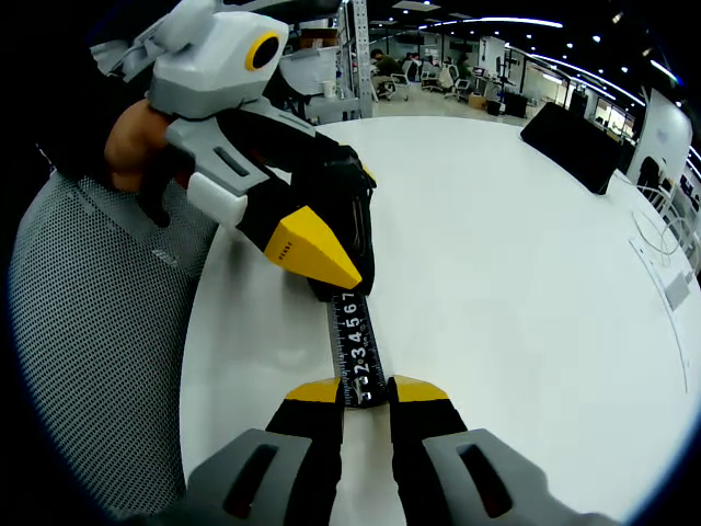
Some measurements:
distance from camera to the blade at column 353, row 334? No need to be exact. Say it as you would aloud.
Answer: thirteen centimetres
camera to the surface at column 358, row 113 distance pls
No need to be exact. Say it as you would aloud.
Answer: eighty centimetres
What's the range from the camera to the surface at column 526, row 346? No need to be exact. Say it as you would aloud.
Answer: twelve centimetres
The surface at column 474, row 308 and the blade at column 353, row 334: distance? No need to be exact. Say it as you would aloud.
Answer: nine centimetres
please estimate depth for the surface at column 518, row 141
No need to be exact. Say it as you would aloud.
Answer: thirty-six centimetres
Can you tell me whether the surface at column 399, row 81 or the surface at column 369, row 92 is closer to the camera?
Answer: the surface at column 369, row 92
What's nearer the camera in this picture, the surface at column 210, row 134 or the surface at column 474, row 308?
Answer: the surface at column 210, row 134
